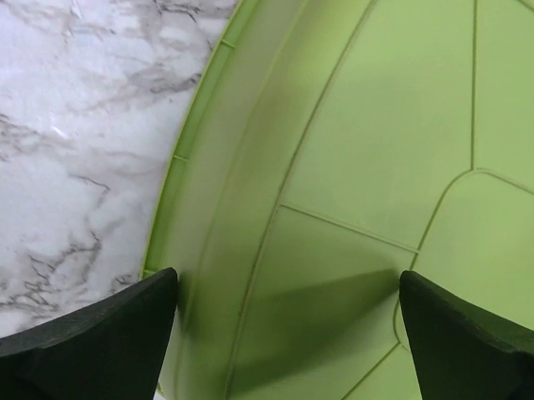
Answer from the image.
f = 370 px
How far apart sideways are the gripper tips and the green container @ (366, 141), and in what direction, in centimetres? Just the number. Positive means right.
2.8

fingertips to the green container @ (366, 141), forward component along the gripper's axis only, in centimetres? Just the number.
2.8

